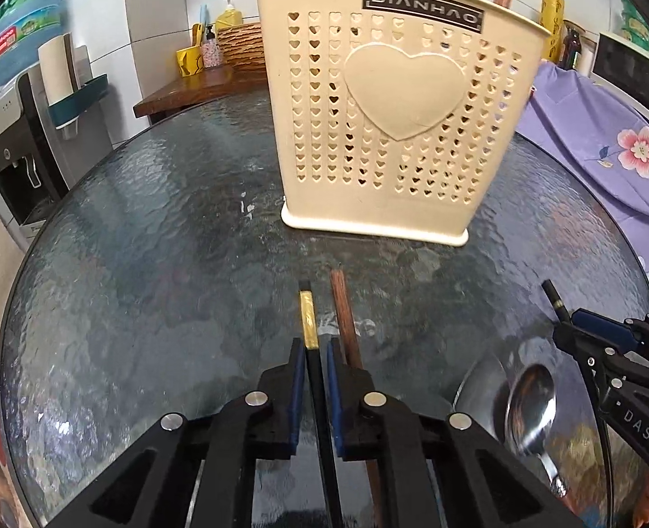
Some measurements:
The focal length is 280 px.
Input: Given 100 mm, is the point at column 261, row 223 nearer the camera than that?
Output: No
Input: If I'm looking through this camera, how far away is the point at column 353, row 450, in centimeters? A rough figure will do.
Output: I'd estimate 6 cm.
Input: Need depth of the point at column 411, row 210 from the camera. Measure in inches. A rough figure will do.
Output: Maybe 7 in.
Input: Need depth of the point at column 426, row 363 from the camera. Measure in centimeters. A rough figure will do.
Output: About 13 cm from the camera.
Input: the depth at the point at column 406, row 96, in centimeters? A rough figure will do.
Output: Approximately 11 cm.
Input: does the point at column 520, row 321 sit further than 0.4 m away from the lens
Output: No
